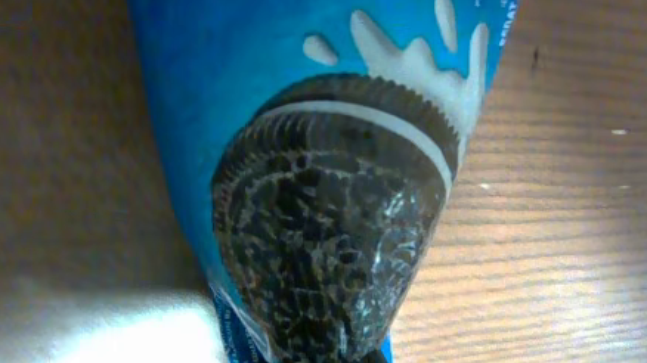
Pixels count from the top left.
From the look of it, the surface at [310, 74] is 6 cm from the camera.
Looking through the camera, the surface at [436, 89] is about 7 cm away.
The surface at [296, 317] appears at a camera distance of 7 cm.
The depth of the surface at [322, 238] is 6 cm.
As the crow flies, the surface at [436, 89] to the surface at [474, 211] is 6 cm.
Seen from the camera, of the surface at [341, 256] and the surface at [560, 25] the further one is the surface at [560, 25].
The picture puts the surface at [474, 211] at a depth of 12 cm.
